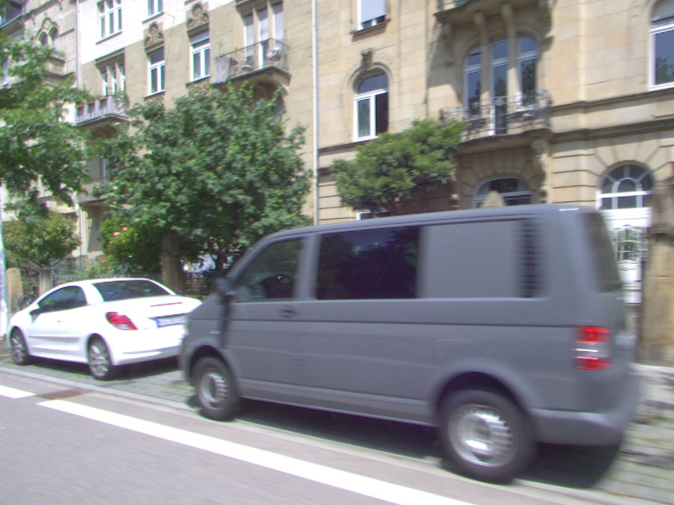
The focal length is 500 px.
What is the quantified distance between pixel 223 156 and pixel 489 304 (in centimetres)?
980

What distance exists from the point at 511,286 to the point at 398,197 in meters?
9.56

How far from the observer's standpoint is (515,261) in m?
3.41

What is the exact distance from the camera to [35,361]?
9.15 m

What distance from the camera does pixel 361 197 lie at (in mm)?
12691

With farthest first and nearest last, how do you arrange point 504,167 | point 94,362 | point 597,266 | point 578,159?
point 504,167
point 578,159
point 94,362
point 597,266

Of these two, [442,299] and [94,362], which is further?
[94,362]

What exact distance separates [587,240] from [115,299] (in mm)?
6846

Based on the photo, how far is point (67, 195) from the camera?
39.5 feet

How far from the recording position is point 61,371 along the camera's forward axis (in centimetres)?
830

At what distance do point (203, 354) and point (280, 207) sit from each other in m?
7.06

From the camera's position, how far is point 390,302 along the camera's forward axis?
3.95 meters

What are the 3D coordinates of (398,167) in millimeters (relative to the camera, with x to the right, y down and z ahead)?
(1567, -2060, 12538)

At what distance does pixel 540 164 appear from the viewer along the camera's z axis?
494 inches

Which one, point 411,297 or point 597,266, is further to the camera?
point 411,297

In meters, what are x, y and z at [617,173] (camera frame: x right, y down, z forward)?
(7.17, -1.94, 12.14)

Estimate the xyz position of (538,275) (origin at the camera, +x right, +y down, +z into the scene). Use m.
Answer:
(1.38, 0.15, 3.28)

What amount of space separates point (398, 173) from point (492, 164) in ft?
10.7

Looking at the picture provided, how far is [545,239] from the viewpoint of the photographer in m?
3.31

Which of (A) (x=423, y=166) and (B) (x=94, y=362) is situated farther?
(A) (x=423, y=166)

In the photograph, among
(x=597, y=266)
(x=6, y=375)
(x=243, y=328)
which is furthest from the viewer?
(x=6, y=375)

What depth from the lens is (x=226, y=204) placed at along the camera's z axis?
12697 millimetres

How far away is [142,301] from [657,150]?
11.7 m
